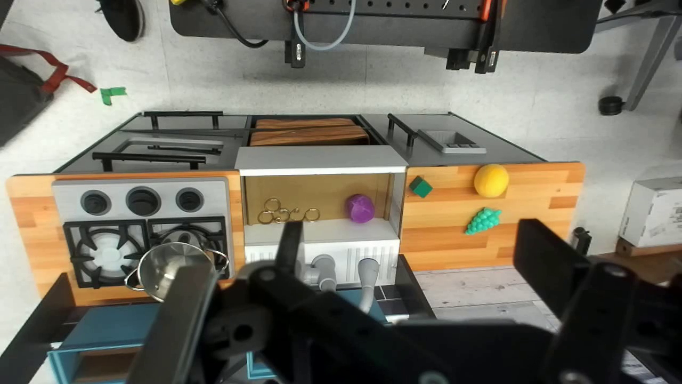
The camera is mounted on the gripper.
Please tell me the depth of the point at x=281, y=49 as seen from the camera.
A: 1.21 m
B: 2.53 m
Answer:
A
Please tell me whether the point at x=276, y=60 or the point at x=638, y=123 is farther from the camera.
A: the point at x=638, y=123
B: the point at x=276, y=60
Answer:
A
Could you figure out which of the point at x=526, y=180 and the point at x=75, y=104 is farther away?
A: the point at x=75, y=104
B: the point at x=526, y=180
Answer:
A
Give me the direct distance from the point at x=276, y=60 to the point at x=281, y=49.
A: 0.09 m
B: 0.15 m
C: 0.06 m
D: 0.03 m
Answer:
D
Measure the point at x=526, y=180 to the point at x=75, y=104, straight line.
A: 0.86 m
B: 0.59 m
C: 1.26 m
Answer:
C
